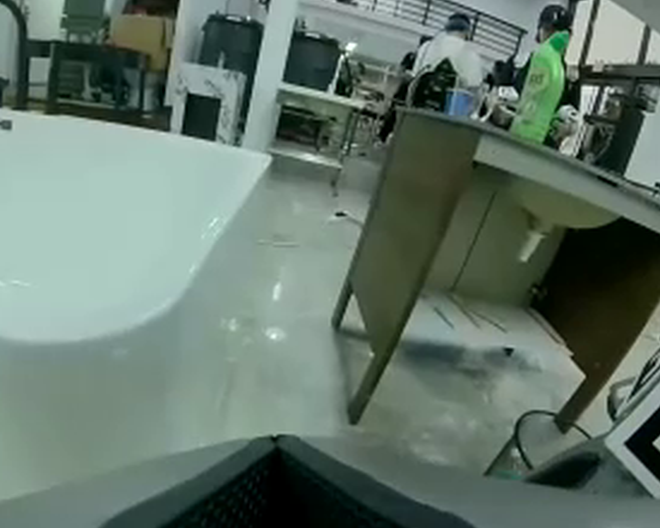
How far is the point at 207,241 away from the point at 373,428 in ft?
2.585

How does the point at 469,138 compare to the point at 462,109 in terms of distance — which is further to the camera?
the point at 462,109

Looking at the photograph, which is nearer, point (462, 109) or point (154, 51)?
point (462, 109)

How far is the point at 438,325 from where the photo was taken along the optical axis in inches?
42.40

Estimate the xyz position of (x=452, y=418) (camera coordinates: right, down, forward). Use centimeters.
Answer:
(37.3, 46.4, 103.8)

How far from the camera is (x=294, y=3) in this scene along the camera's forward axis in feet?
8.559

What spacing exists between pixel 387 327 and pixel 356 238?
139.1 cm

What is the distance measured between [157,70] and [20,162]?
272.2 centimetres

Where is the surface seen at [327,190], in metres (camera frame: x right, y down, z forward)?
(-0.015, -0.625, 3.053)

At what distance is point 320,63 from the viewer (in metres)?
3.041

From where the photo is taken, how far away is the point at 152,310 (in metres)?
0.216

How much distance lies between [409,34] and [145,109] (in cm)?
603.2

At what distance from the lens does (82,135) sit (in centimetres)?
72.7

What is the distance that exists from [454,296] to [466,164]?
0.719 metres

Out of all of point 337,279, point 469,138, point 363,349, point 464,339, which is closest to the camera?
point 469,138

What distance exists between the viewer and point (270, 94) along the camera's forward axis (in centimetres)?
285.9

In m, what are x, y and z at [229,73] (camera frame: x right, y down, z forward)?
(-0.715, -1.405, 2.383)

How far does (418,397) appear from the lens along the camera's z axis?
1.086 m

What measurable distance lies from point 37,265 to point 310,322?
2.914 feet

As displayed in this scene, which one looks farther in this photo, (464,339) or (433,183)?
(464,339)

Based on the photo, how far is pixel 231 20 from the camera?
9.327ft

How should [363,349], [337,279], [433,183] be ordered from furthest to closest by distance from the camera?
[337,279], [363,349], [433,183]

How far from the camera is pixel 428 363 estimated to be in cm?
125.4
